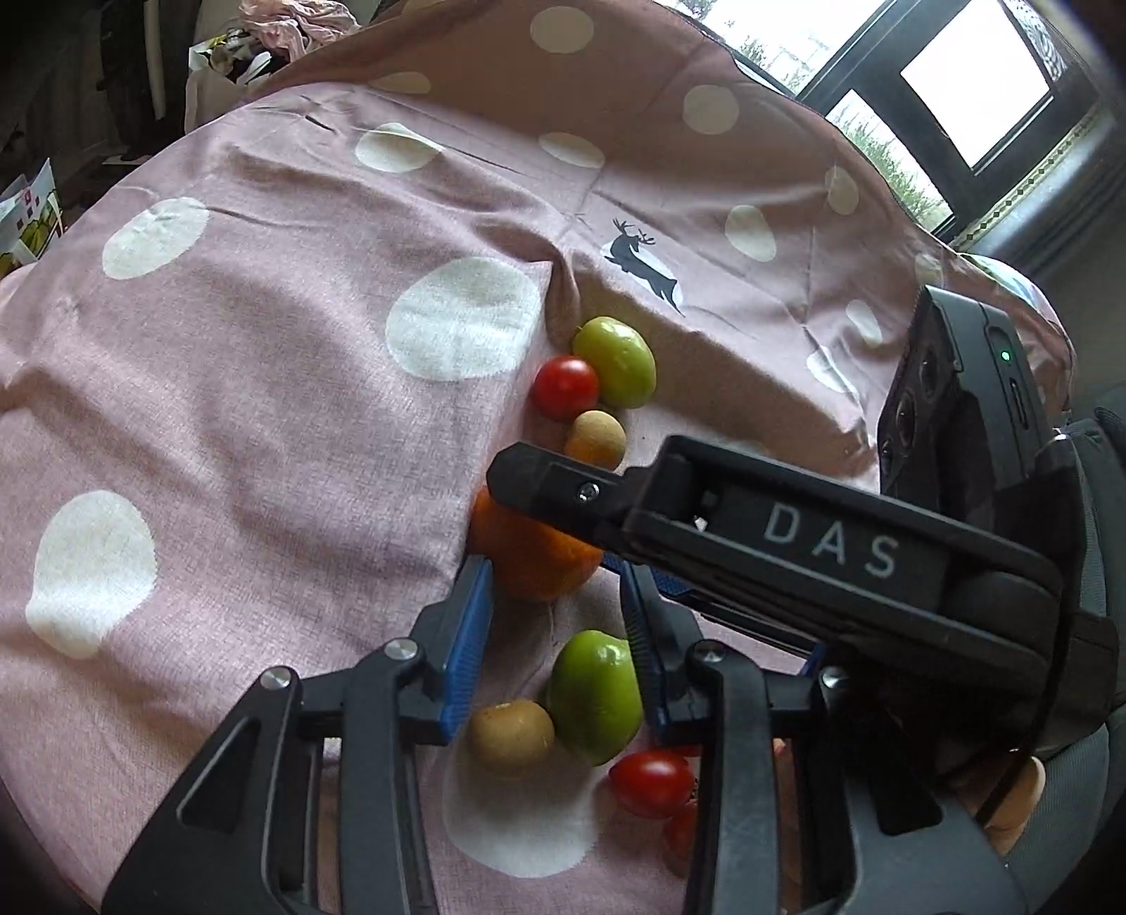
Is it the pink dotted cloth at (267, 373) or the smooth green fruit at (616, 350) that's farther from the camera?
smooth green fruit
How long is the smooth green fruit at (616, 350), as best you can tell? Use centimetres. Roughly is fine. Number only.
5
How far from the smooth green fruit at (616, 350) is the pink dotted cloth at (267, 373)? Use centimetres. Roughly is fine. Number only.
15
